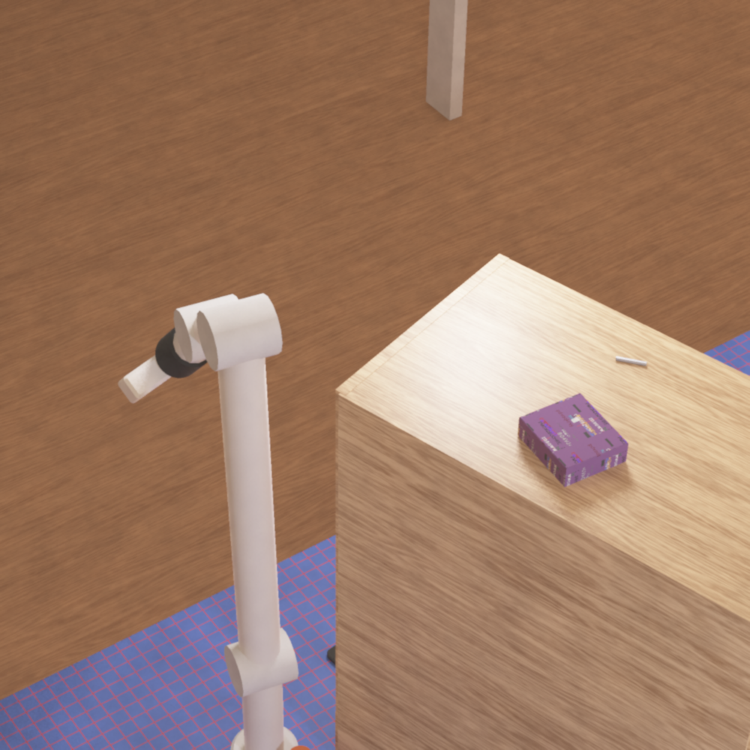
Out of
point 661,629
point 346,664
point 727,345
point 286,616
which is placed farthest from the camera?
point 727,345

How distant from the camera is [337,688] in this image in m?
2.372

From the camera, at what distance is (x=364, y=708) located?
7.705 ft

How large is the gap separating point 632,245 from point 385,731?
7.295 ft

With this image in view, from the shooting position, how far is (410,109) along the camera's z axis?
187.34 inches

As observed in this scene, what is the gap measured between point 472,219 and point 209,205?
0.600 meters

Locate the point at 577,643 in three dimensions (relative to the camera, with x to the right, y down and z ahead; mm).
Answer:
(208, 275, 2005)

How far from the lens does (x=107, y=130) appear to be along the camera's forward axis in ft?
15.347

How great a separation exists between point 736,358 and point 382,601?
105.2 centimetres

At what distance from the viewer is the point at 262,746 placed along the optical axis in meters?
2.396

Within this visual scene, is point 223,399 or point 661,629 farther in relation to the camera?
point 223,399

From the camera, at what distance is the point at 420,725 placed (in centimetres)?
228.8

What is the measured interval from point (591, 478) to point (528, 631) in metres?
0.200

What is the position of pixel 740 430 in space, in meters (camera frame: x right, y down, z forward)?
(0.375, 0.057, 2.007)

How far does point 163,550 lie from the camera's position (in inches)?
144.51

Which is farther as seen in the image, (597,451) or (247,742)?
(247,742)

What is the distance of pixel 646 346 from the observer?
2102mm
